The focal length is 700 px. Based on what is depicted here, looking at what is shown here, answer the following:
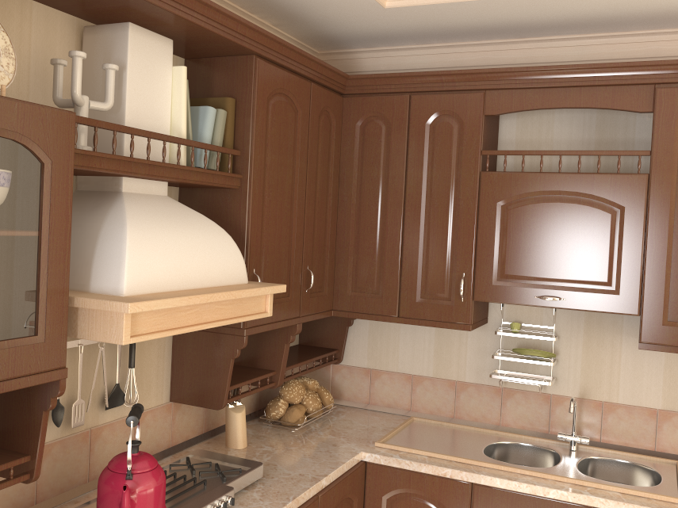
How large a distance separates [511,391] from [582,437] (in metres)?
0.35

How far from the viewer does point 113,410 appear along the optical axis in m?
2.25

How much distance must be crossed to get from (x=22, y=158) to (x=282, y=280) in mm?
1235

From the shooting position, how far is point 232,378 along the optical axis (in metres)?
2.60

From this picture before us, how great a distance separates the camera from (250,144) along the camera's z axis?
2.36 meters

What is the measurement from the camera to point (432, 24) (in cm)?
280

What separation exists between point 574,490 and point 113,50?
2.01 metres

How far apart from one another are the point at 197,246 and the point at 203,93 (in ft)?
2.21

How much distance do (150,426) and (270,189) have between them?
92 cm

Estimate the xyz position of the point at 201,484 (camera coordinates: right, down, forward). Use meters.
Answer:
(-0.41, 0.69, 2.11)

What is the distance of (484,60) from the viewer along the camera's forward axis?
3.02 m

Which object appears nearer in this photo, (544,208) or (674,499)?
(674,499)

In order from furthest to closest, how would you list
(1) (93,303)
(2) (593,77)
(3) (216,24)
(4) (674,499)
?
(2) (593,77)
(4) (674,499)
(3) (216,24)
(1) (93,303)

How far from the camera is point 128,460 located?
175 cm

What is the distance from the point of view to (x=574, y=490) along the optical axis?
236 centimetres

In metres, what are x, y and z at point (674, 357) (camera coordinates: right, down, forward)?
(1.31, 0.40, 2.76)

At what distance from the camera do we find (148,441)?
7.91 ft

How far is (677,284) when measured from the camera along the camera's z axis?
249 cm

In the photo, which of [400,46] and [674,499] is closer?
[674,499]

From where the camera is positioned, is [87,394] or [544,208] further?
[544,208]

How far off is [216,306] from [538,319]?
5.02ft

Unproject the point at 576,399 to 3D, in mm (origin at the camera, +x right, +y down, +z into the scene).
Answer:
(928, 569, 2760)

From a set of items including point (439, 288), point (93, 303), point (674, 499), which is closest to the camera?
point (93, 303)
